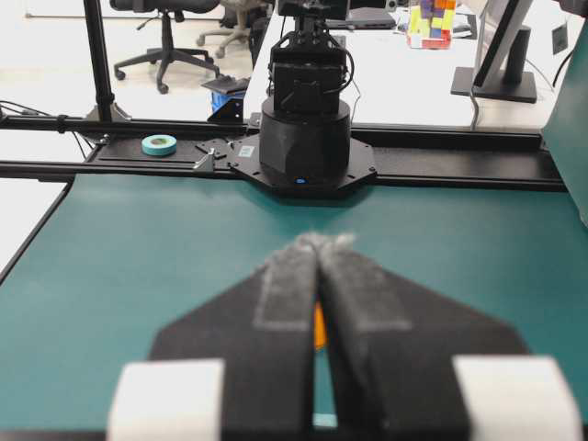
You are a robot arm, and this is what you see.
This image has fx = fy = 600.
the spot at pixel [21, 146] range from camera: 20.8 inches
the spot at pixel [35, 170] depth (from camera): 18.7 inches
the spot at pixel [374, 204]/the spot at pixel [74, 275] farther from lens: the spot at pixel [374, 204]
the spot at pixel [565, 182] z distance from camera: 19.6 inches
